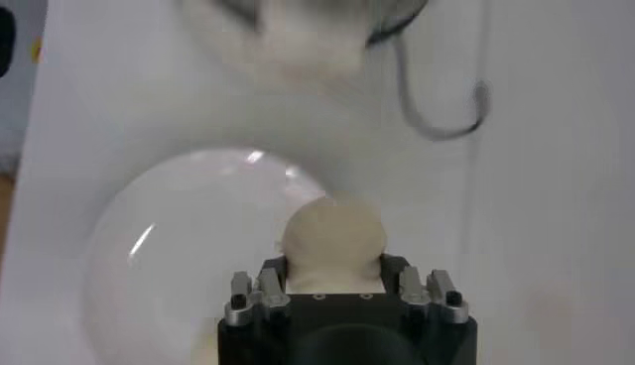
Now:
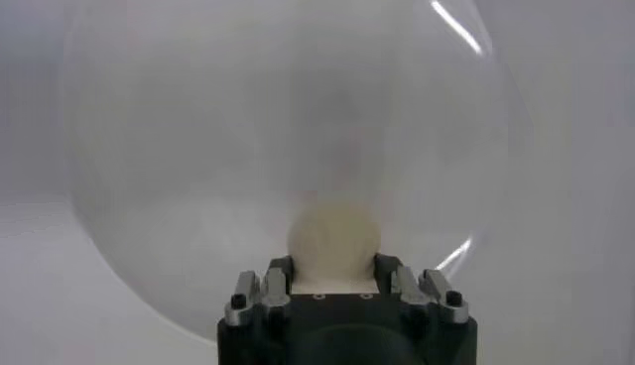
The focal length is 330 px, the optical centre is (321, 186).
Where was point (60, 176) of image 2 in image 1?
[46, 304]
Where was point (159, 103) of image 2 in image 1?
[117, 268]
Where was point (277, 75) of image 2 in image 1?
[189, 257]
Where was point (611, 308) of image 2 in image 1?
out of view
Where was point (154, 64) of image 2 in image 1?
[119, 247]
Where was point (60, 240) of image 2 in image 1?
[32, 343]
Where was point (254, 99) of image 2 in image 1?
[173, 269]
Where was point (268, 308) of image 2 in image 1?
on the gripper
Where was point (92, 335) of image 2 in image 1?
out of view
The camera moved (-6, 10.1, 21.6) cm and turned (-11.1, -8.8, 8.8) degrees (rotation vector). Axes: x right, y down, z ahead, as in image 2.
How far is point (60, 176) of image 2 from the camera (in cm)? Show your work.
In image 1: (46, 304)
Lens distortion: small
Corrected for the turn = (46, 304) rotated by (11.1, 8.8, -8.8) degrees = (147, 259)
Shift in x = 147 - 60 = 87 px
Pixels from centre = 147 - 321 = -174 px
Depth = (focal length * move right - pixels from centre * move ahead) / shift = (330 * (-6) - (-174) * 21.6) / 87 = (-1980 - (-3758.4)) / 87 = 1778.4 / 87 = 20.4 cm
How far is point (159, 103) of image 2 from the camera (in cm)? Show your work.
In image 1: (117, 268)
Lens distortion: small
Corrected for the turn = (117, 268) rotated by (11.1, 8.8, -8.8) degrees = (195, 222)
Shift in y = 222 - 103 = 119 px
Pixels from centre = 222 - 186 = 36 px
Depth = (focal length * move down - pixels from centre * move ahead) / shift = (330 * 10.1 - 36 * 21.6) / 119 = (3333 - 777.6) / 119 = 2555.4 / 119 = 21.5 cm
